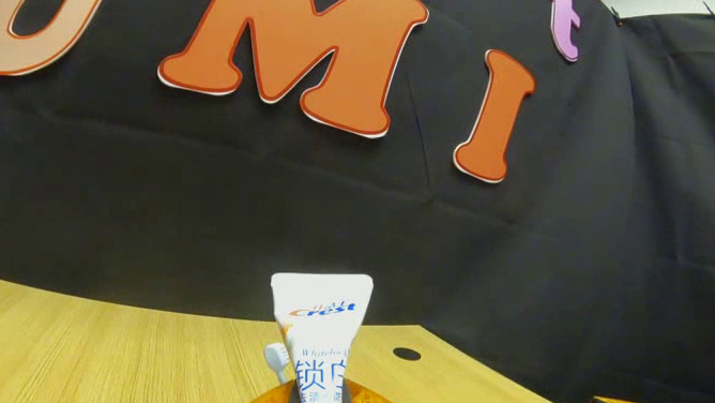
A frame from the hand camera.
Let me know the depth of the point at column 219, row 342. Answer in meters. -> around 0.464 m
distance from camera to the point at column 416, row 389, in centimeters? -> around 45.9 cm
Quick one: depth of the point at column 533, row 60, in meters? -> around 0.699 m
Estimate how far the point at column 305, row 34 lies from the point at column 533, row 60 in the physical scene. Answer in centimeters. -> around 57.0 cm
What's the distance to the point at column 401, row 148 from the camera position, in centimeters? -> around 59.1 cm
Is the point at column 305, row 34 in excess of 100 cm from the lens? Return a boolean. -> false
